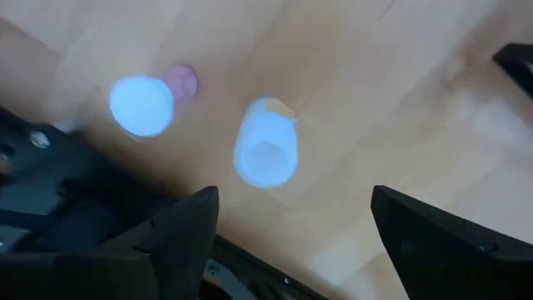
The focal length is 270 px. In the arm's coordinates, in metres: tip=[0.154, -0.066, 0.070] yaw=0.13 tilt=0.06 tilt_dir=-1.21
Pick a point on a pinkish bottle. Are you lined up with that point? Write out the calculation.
Pinkish bottle: pixel (143, 105)
Where the gripper would land: (289, 171)
Error right in the picture ≈ -0.066 m
Error up in the picture ≈ 0.033 m
Picture right, in the arm's axes = (cos(yaw), sin(yaw)) = (cos(0.13), sin(0.13)) = (0.992, 0.130)
Picture up, in the arm's axes = (-sin(yaw), cos(yaw)) = (-0.130, 0.992)
Move = error right · picture right + error up · picture up = -0.066 · (0.992, 0.130) + 0.033 · (-0.130, 0.992) = (-0.070, 0.024) m
Goal = tip + move = (0.154, -0.066) + (-0.070, 0.024) = (0.084, -0.042) m
Distance to move = √((-0.070)² + 0.024²) = 0.074 m
Lined up (within 0.02 m)? 0.074 ≥ 0.02, so no
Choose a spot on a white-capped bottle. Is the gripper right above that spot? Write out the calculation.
White-capped bottle: pixel (266, 153)
Where the gripper would land: (289, 171)
Error right in the picture ≈ -0.012 m
Error up in the picture ≈ 0.010 m
Picture right, in the arm's axes = (cos(yaw), sin(yaw)) = (cos(0.13), sin(0.13)) = (0.992, 0.130)
Picture up, in the arm's axes = (-sin(yaw), cos(yaw)) = (-0.130, 0.992)
Move = error right · picture right + error up · picture up = -0.012 · (0.992, 0.130) + 0.010 · (-0.130, 0.992) = (-0.013, 0.008) m
Goal = tip + move = (0.154, -0.066) + (-0.013, 0.008) = (0.141, -0.058) m
Distance to move = √((-0.013)² + 0.008²) = 0.015 m
Lined up (within 0.02 m)? 0.015 < 0.02, so yes
